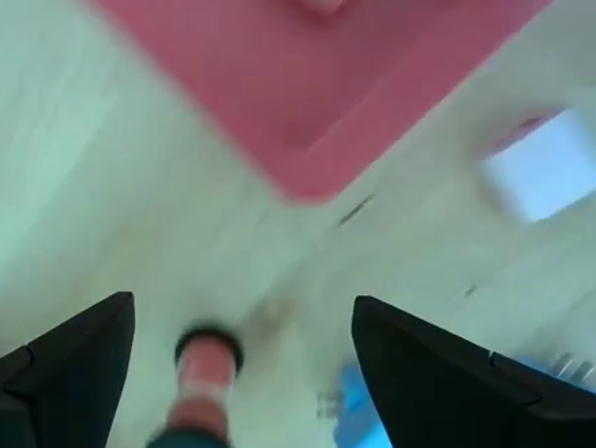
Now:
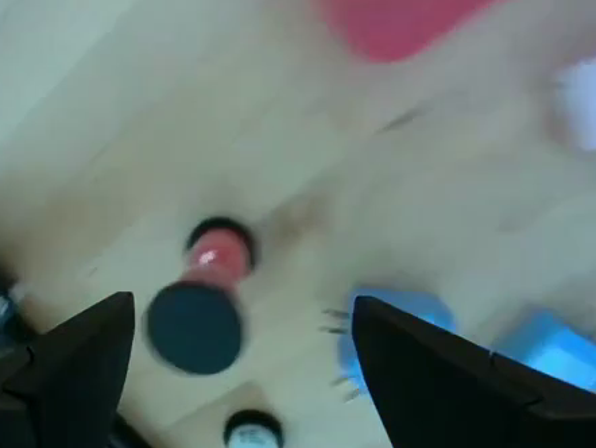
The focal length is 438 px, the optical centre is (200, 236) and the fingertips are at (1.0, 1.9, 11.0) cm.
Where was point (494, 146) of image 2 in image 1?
[439, 225]
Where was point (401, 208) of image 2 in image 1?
[367, 288]
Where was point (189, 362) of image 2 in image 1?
out of view
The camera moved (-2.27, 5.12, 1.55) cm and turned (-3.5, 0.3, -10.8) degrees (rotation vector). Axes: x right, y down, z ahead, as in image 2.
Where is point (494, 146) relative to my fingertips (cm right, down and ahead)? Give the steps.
In image 1: (439, 225)
Lens distortion: small
Corrected for the turn = (439, 225) rotated by (3.5, -0.3, 10.8) degrees = (436, 243)
Parallax in y = 243 - 146 = 97 px
Pixels from centre = 243 - 236 = 7 px
Depth = (focal length * move down - pixels from centre * move ahead) / parallax = (438 * 5.12 - 7 * 1.55) / 97 = (2242.56 - 10.85) / 97 = 2231.71 / 97 = 23.0 cm
Right of the camera ≈ 15.6 cm
Down from the camera ≈ -4.8 cm
Offset = (right, down, depth) - fingertips = (15.6, -4.8, 23.0) - (1.0, 1.9, 11.0) = (14.6, -6.7, 12.0) cm
Would closing now pinch that exact spot? no
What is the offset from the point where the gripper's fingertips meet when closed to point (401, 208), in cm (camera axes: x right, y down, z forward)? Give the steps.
In image 1: (367, 288)
Lens distortion: small
Corrected for the turn = (367, 288) rotated by (3.5, -0.3, 10.8) degrees = (353, 291)
Parallax in y = 291 - 208 = 83 px
Pixels from centre = 291 - 236 = 55 px
Depth = (focal length * move down - pixels from centre * move ahead) / parallax = (438 * 5.12 - 55 * 1.55) / 83 = (2242.56 - 85.25) / 83 = 2157.31 / 83 = 26.0 cm
Right of the camera = (x - centre x) * depth / focal length = (401 - 200) * 26.0 / 438 = 11.9 cm
Down from the camera = (y - centre y) * depth / focal length = (208 - 236) * 26.0 / 438 = -1.7 cm
Offset = (right, down, depth) - fingertips = (11.9, -1.7, 26.0) - (1.0, 1.9, 11.0) = (10.9, -3.6, 15.0) cm
Would closing now pinch that exact spot? no
